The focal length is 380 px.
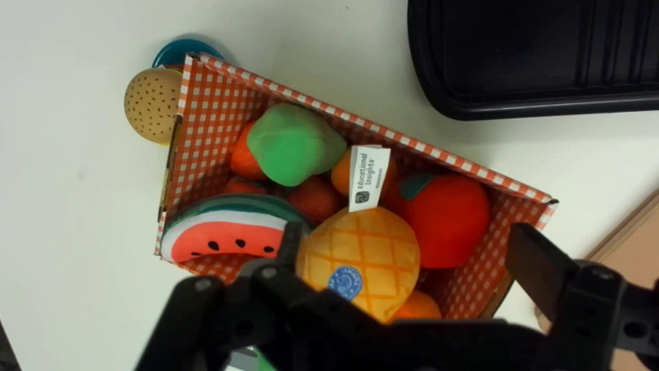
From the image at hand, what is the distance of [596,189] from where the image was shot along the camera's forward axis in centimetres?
31.6

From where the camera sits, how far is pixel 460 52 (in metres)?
0.308

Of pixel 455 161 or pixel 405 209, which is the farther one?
pixel 405 209

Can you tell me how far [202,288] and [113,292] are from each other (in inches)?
19.14

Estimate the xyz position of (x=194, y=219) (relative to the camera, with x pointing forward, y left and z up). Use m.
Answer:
(0.293, 0.106, -0.025)

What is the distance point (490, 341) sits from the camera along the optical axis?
0.294ft

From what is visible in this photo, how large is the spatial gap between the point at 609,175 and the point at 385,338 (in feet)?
1.045

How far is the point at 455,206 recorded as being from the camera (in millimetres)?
272

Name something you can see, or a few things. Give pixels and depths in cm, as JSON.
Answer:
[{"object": "burger toy", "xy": [154, 106], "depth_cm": 31.8}, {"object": "red tomato", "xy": [448, 221], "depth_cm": 27.0}, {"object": "large yellow-orange pineapple toy", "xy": [363, 252], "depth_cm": 23.0}]

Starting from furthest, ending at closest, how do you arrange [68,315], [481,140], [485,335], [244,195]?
[68,315]
[481,140]
[244,195]
[485,335]

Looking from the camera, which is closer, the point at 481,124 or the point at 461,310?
the point at 461,310

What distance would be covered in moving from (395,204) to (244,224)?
0.115 meters

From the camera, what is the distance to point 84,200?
1.518 ft

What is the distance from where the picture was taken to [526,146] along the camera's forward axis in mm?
319

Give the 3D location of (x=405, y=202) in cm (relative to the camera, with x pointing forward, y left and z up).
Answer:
(28.2, -5.5, -1.1)

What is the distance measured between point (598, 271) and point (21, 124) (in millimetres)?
568

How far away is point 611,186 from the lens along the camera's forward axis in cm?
31.2

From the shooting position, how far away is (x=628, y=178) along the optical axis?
0.307m
